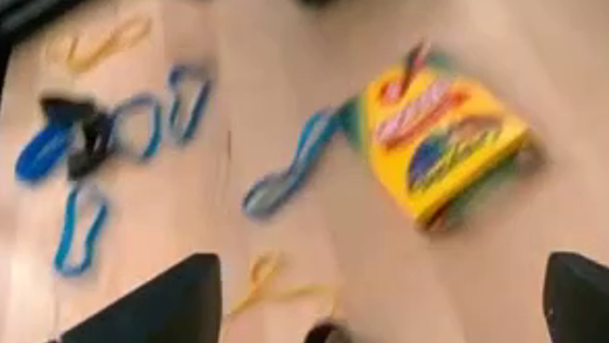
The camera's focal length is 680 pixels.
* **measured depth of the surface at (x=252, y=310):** 36 cm
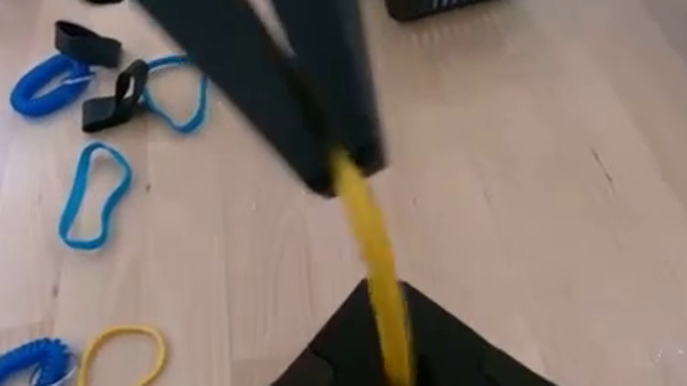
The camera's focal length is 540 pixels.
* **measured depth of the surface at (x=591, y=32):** 35 cm
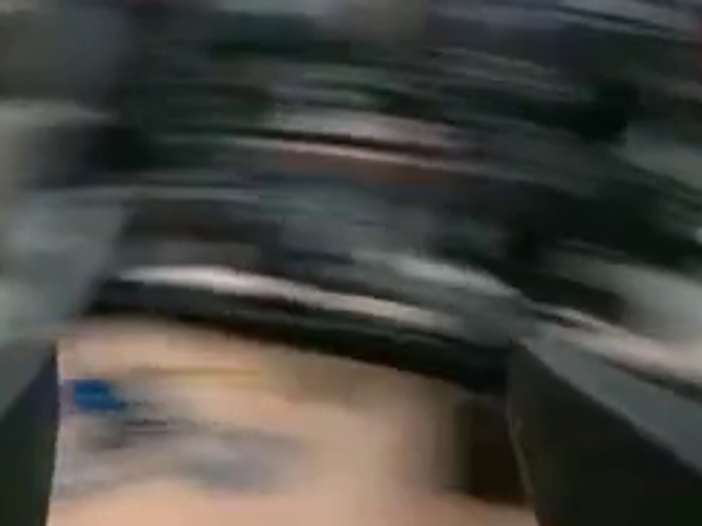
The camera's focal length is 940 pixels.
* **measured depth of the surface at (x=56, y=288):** 82 cm
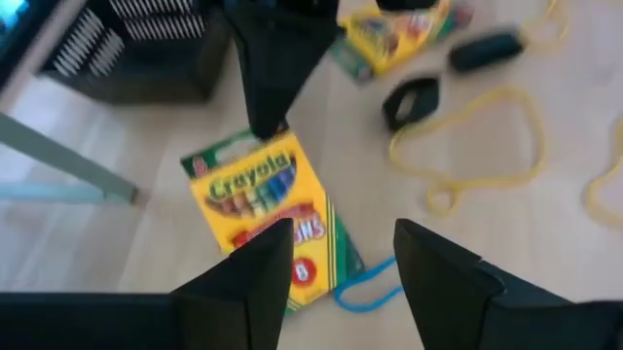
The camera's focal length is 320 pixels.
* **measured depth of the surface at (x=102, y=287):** 23 cm
